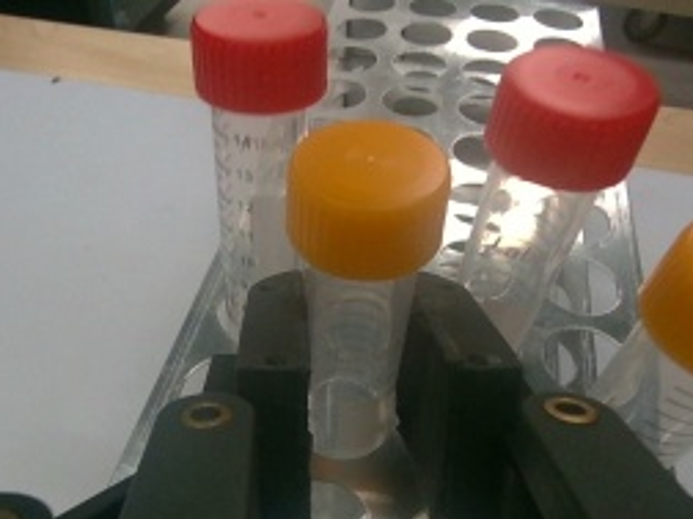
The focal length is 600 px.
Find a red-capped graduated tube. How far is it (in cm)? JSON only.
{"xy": [576, 102], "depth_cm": 7.5}
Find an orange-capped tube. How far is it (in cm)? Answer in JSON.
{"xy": [369, 168], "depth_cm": 6.2}
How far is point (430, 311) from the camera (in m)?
0.09
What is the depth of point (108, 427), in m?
0.20
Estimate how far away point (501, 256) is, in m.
0.09
